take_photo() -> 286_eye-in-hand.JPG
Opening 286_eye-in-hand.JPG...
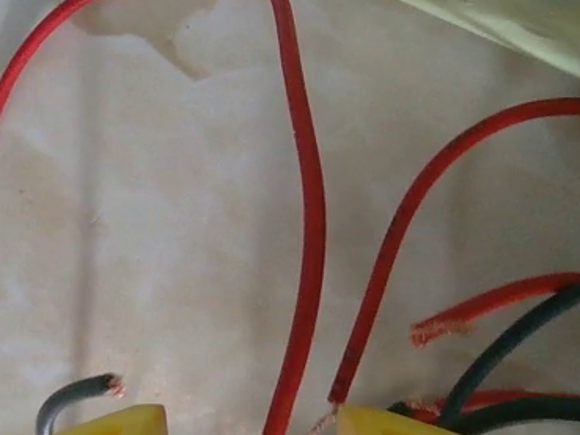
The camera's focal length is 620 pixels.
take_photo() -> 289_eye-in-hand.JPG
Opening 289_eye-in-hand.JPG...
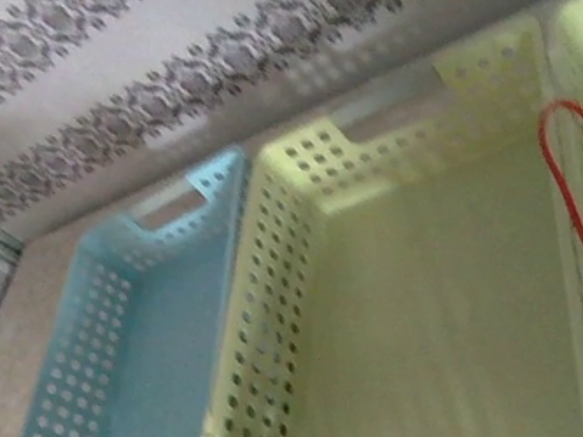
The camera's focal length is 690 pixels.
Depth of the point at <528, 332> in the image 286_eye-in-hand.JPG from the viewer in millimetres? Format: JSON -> {"result_mm": 127}
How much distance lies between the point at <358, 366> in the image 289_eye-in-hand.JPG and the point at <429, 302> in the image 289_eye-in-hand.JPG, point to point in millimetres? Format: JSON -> {"result_mm": 61}
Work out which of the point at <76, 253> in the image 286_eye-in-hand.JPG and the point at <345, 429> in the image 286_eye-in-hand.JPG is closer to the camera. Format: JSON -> {"result": "point at <345, 429> in the image 286_eye-in-hand.JPG"}
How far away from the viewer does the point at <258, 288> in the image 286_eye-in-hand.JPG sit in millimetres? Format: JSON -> {"result_mm": 135}
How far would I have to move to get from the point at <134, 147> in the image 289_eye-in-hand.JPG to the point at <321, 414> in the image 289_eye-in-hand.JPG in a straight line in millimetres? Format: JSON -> {"result_mm": 446}
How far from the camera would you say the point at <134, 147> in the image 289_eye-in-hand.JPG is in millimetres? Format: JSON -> {"result_mm": 784}
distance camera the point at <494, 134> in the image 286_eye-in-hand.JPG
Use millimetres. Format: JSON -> {"result_mm": 124}
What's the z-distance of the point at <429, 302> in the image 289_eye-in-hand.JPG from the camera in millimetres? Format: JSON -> {"result_mm": 445}
